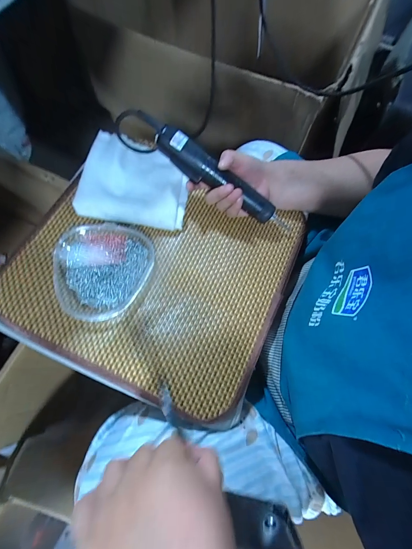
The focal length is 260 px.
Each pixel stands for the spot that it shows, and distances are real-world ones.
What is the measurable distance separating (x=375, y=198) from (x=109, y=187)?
369mm

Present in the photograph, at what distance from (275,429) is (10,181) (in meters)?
0.83

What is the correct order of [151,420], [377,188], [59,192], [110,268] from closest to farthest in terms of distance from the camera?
1. [377,188]
2. [151,420]
3. [110,268]
4. [59,192]

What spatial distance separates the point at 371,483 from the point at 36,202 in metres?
0.89

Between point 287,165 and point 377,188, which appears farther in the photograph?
point 287,165

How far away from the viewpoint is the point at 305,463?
0.34m

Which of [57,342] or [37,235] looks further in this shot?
[37,235]

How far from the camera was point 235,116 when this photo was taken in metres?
0.62

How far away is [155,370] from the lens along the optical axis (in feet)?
1.11

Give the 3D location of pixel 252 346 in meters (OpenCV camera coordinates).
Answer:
(0.066, 0.103, 0.358)

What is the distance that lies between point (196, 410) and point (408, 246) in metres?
0.30

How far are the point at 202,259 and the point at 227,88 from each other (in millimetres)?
361

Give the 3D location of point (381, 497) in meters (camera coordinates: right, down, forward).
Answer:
(0.126, 0.160, 0.177)

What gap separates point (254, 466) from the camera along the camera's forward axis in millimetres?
318

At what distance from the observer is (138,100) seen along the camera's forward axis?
2.203ft

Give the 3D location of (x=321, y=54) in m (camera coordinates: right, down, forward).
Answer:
(0.340, -0.643, 0.758)

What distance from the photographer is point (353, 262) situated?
28.7 cm

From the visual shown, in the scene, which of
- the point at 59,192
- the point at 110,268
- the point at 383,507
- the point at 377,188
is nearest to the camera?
the point at 383,507

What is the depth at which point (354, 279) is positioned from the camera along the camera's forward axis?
0.28 meters

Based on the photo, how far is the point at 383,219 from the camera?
0.891 ft

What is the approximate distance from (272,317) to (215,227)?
0.17 m

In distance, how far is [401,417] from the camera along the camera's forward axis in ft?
0.56

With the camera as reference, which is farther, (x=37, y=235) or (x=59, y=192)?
(x=59, y=192)
